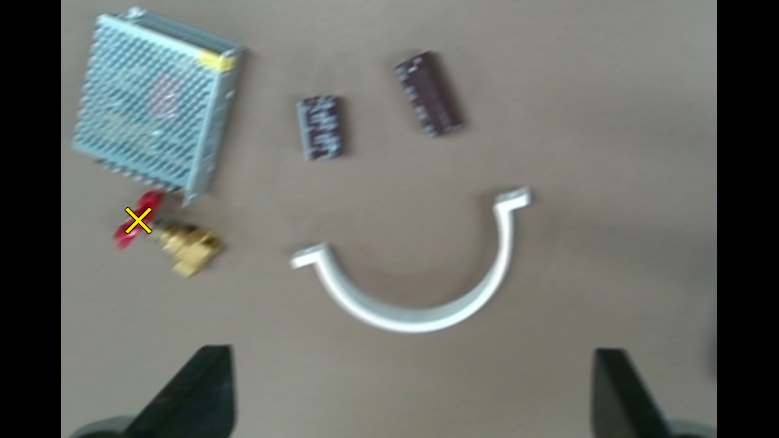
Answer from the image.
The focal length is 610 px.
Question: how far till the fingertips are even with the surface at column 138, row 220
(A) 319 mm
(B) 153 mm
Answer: A

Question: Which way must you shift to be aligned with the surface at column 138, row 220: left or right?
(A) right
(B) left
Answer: B

